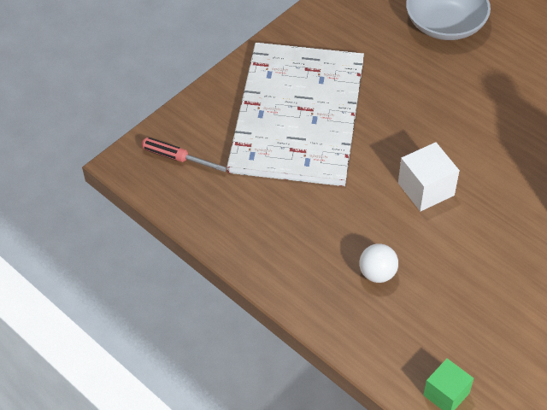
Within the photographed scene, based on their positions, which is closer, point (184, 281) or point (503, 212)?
point (503, 212)

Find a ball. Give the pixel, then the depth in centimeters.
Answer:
[379,263], 110.6 centimeters

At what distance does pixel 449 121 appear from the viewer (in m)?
1.26

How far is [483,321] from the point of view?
110.7 cm

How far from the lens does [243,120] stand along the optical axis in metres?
1.25

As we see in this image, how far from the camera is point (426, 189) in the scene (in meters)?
1.16

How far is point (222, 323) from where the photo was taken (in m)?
2.06

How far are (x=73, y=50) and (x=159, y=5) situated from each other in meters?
0.23

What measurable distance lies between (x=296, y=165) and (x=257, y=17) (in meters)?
1.38

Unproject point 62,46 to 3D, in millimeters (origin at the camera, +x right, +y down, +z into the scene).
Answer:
(-477, -359, 2492)

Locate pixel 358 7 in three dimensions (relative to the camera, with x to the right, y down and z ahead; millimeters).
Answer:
(106, -247, 1376)

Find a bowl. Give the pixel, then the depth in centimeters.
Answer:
(449, 17), 135.7 centimeters

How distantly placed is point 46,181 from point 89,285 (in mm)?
278

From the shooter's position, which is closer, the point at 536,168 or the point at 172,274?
the point at 536,168

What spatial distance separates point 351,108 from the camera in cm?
126.2

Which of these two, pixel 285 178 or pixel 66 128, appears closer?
pixel 285 178

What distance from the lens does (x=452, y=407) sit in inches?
40.70

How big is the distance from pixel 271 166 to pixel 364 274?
0.571 ft

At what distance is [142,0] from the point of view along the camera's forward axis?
8.455ft
